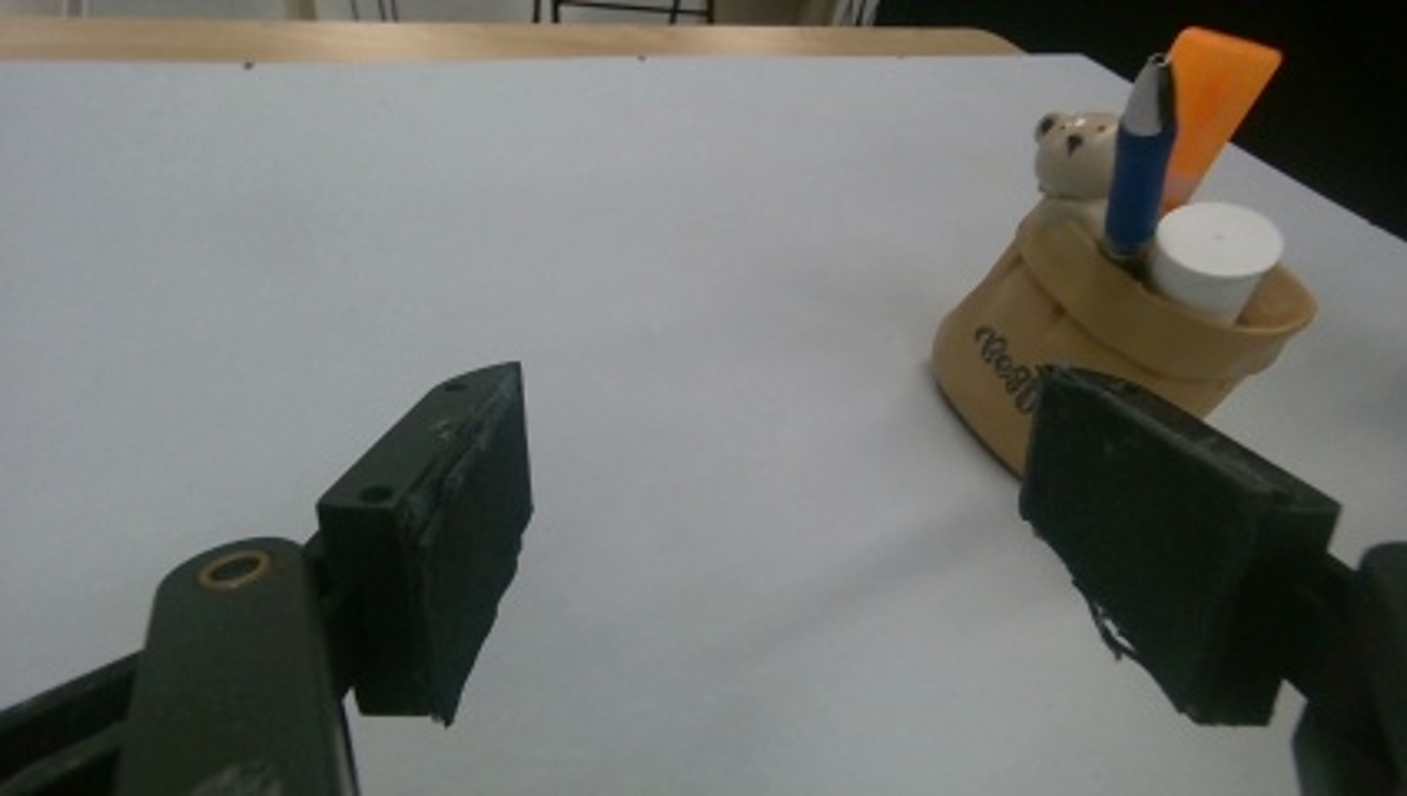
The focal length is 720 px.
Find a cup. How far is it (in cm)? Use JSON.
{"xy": [1219, 243], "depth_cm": 17.4}
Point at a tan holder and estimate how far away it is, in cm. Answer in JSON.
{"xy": [1056, 310], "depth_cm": 20.5}
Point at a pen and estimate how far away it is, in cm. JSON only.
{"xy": [1149, 114], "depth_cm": 15.4}
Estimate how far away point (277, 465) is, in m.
0.189
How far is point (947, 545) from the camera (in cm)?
21.2
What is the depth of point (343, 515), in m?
0.065
